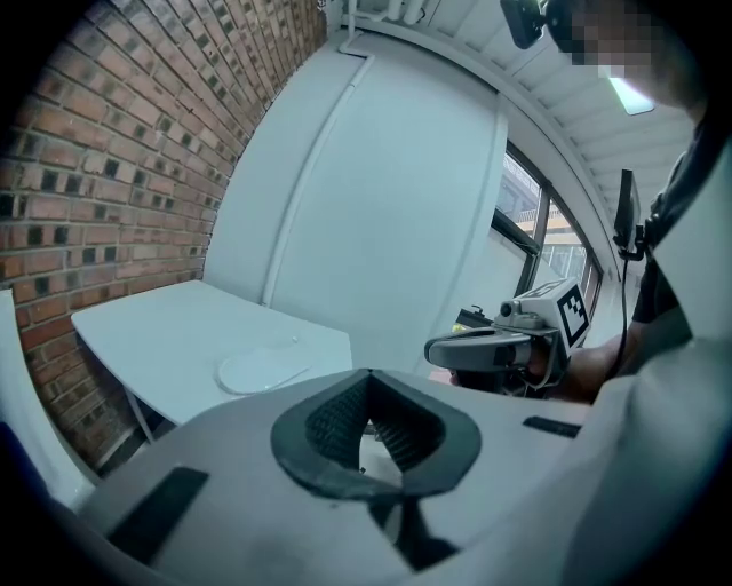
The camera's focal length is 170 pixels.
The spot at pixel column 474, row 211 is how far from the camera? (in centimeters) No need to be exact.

Somewhere near 84 cm.

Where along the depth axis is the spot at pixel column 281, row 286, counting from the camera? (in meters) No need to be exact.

I'd estimate 0.79 m.

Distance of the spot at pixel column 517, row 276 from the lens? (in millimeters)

The camera is 1355 mm from the spot at pixel column 517, row 276.

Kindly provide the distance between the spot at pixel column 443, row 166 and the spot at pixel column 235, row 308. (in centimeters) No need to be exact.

Straight line: 121 cm.

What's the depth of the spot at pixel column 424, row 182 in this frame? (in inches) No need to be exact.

It's about 31 in away.

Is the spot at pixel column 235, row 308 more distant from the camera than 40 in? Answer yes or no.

No

